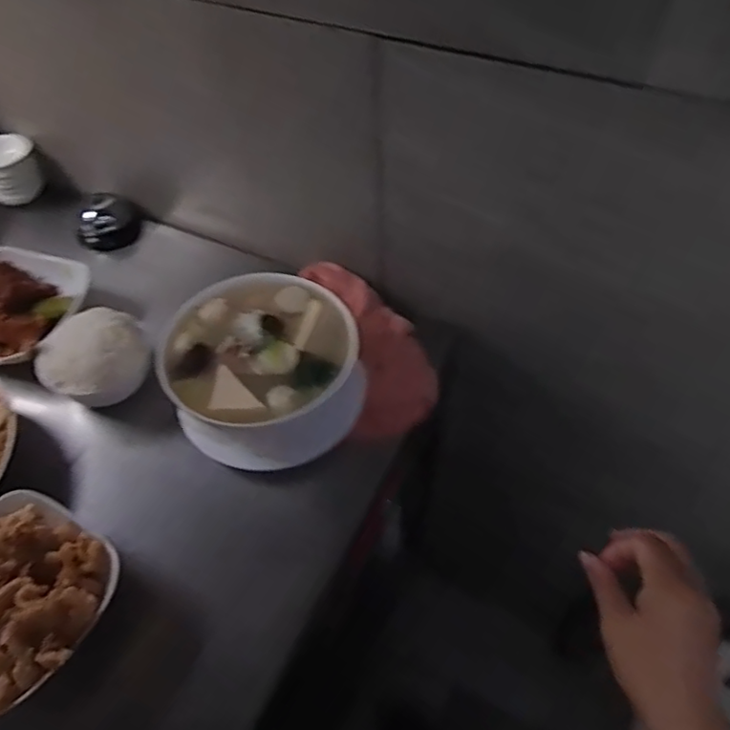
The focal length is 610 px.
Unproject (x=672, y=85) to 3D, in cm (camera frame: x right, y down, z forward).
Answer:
(20.2, -18.4, 40.1)

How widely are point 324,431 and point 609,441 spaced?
0.41m

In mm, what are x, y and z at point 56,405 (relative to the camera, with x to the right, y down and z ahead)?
(-361, 48, 715)

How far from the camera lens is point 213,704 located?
21.33 inches

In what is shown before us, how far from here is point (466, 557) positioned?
877 millimetres

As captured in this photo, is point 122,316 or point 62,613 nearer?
point 62,613

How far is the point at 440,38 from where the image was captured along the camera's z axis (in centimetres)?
45.8

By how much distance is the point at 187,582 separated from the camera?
1.823 ft

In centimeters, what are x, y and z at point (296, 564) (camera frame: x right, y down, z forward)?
(-6.5, 18.8, 57.7)

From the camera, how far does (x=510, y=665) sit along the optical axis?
1.27m

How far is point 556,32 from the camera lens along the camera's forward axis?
41.5 centimetres

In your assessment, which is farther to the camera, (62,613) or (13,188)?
(13,188)

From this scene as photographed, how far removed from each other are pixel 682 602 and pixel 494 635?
3.301 feet

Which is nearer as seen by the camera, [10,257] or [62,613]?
[62,613]

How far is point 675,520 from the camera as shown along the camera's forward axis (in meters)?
0.78

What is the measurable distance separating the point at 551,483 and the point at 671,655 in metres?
0.47

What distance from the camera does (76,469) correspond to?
63.0 centimetres

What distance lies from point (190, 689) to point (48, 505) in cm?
20.6

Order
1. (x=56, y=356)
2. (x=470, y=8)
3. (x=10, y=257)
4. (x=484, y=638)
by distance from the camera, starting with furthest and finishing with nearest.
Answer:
(x=484, y=638) → (x=10, y=257) → (x=56, y=356) → (x=470, y=8)

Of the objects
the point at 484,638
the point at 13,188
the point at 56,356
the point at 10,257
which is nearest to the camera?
the point at 56,356

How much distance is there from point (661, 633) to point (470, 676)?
1.03 metres

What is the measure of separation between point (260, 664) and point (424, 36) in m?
0.56

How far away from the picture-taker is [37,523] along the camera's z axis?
0.54 m
